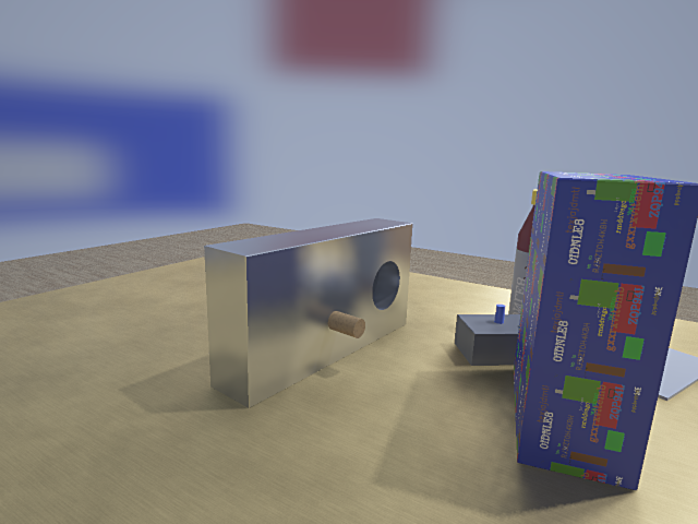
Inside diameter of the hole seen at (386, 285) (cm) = 4.6
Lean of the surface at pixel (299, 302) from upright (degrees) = 0
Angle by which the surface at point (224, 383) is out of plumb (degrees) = 0
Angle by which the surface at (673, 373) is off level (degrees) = 0
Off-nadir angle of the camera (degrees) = 76
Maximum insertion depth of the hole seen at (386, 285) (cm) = 2.5
